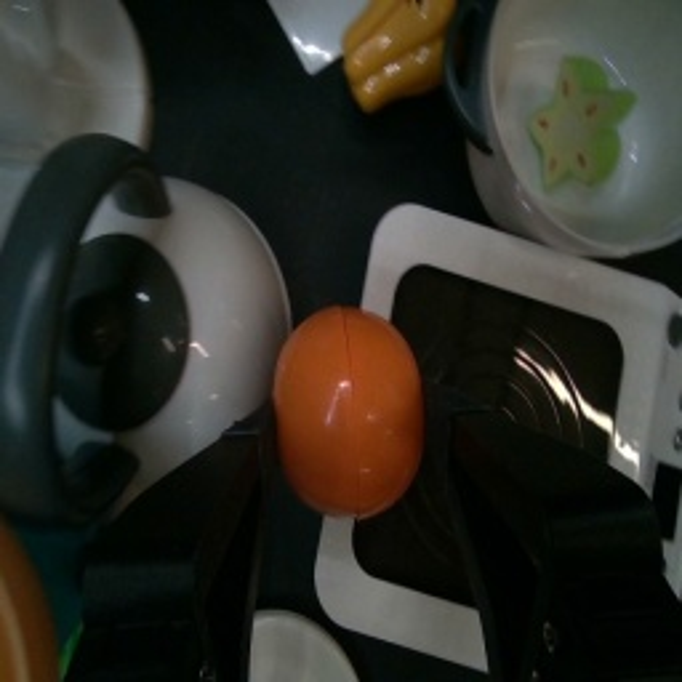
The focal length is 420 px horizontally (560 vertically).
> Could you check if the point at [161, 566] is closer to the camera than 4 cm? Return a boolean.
false
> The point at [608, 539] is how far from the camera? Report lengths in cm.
Seen from the camera, the point at [608, 539] lies at a depth of 7.2 cm.
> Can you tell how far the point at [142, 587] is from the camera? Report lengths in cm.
The distance between the lens and the point at [142, 587] is 6.9 cm.
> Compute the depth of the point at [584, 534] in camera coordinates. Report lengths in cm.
The distance from the camera to the point at [584, 534] is 7.2 cm.
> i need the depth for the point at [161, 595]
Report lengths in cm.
The camera is separated from the point at [161, 595] by 6.9 cm.
